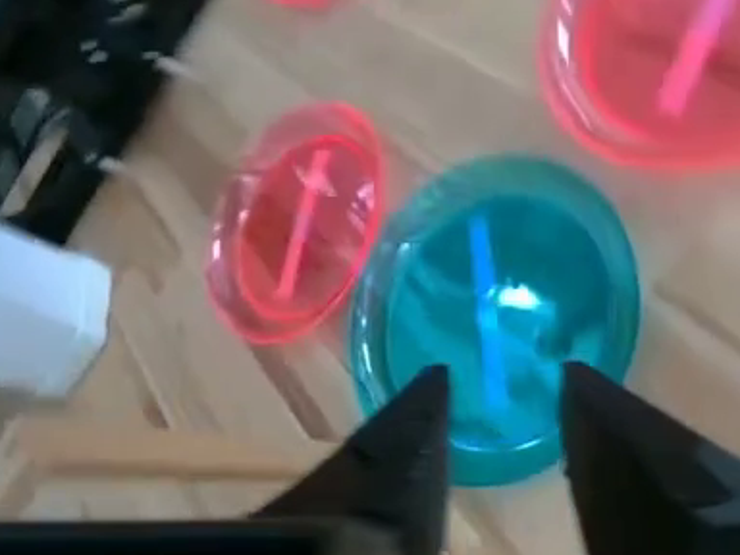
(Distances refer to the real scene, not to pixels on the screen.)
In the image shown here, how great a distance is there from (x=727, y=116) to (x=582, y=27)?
0.094 metres

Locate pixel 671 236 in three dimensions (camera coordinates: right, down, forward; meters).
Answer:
(0.127, -0.018, 0.250)

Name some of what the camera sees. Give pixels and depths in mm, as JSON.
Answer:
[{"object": "teal translucent round plastic plate", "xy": [492, 320], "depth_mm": 298}]

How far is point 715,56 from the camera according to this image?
257 mm

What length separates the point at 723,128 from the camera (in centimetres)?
24.7

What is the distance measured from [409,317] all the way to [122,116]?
39.6 cm

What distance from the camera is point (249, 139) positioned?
0.478m

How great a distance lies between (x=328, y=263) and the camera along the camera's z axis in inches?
15.15

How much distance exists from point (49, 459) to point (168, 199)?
0.351 m

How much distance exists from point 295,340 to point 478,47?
202 mm

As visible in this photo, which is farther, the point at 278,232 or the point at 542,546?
the point at 278,232

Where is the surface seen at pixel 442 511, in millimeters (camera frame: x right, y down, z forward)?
(10, 33, 88)

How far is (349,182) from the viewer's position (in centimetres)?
39.1

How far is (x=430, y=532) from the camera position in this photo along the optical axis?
0.250 ft

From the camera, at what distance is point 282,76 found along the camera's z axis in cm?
47.2

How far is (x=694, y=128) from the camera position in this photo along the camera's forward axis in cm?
25.5

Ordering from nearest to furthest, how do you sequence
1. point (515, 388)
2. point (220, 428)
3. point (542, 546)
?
point (542, 546) → point (515, 388) → point (220, 428)

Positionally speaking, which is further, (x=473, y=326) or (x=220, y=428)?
(x=220, y=428)
